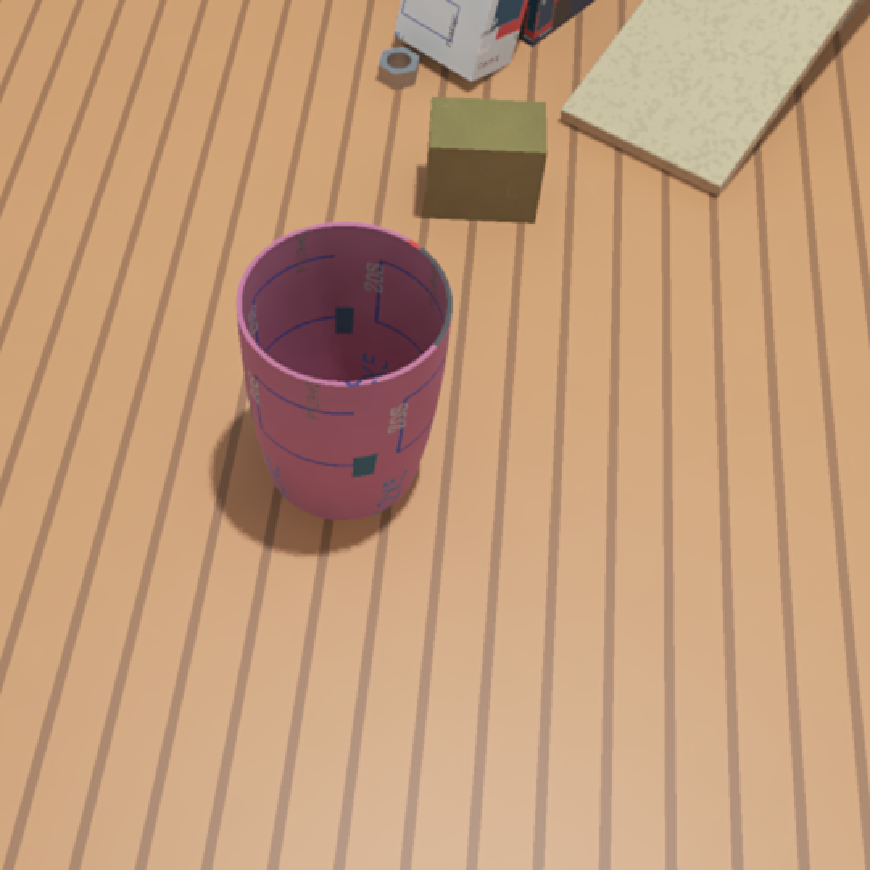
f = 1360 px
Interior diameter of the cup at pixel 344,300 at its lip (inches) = 2.4
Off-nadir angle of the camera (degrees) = 36
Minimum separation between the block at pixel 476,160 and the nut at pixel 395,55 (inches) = 1.9
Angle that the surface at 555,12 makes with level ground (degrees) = 90
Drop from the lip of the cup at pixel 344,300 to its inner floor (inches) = 3.1
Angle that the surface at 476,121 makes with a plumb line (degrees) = 90
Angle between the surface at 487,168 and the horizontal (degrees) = 90
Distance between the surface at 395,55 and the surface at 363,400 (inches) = 9.6
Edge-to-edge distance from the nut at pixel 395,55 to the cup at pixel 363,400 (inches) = 6.4
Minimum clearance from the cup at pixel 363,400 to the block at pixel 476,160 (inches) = 3.4
